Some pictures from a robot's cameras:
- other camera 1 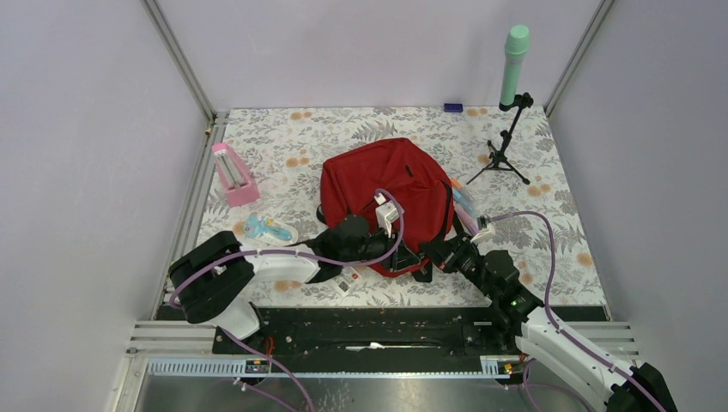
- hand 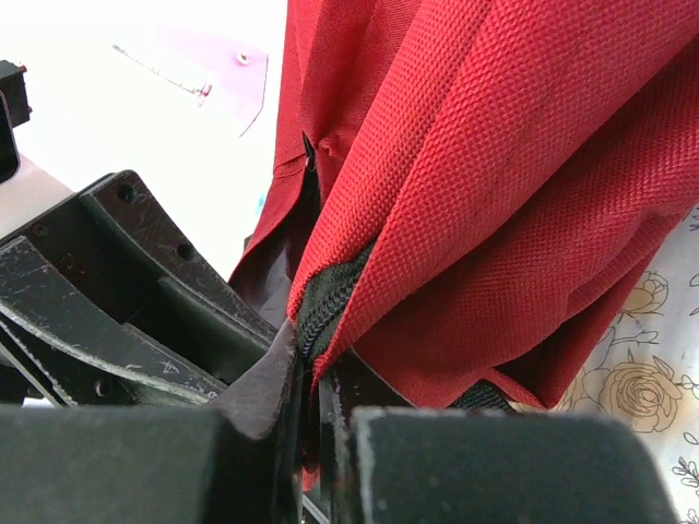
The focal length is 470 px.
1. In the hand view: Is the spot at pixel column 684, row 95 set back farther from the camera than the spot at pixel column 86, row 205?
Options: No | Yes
No
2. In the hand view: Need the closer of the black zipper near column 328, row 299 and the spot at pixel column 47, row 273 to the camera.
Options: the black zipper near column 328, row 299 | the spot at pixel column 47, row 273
the black zipper near column 328, row 299
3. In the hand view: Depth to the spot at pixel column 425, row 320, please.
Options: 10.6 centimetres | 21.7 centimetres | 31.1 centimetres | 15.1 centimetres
15.1 centimetres
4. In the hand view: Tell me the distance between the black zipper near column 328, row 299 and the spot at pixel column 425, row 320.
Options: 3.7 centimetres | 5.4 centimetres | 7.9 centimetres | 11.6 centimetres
5.4 centimetres
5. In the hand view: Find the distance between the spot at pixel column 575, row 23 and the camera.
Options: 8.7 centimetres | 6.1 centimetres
8.7 centimetres
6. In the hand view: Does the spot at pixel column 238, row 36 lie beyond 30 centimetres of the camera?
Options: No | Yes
Yes
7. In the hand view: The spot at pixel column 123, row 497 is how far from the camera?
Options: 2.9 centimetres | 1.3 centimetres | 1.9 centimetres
2.9 centimetres
